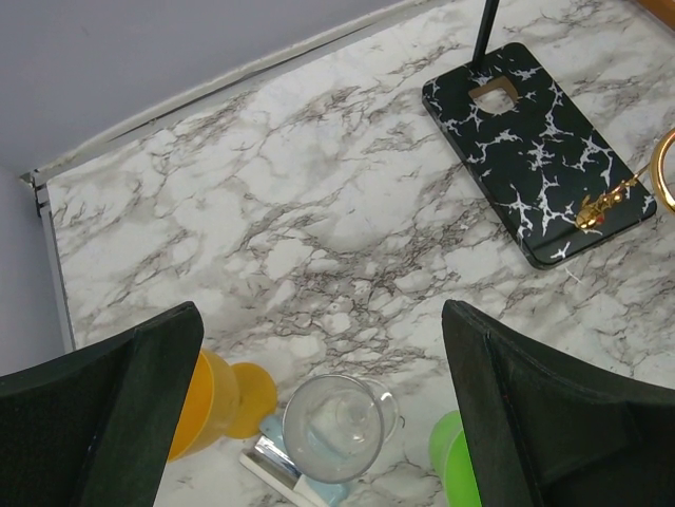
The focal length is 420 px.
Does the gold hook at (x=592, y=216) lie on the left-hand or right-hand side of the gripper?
From what I can see, right.

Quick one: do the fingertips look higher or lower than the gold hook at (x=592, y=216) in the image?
The fingertips are lower in the image.

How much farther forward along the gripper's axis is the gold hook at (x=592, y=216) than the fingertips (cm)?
21.7 cm forward.

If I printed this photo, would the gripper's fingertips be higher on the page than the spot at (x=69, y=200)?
No.

